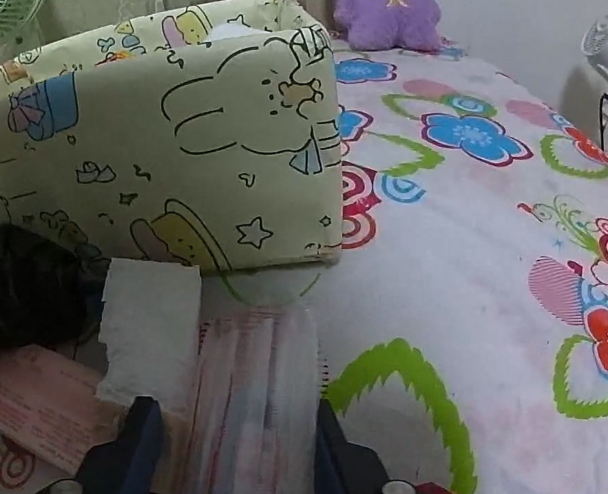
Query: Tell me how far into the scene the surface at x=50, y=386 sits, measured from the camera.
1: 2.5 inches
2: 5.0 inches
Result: 2
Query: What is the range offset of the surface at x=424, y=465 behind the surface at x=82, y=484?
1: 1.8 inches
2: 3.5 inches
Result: 1
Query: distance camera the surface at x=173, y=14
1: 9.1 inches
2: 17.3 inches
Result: 1
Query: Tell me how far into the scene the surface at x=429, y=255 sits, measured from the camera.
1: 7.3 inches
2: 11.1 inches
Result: 1
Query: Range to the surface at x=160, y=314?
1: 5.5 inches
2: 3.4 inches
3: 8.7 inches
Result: 1
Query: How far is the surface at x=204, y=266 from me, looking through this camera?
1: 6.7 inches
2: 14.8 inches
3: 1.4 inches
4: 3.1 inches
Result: 1
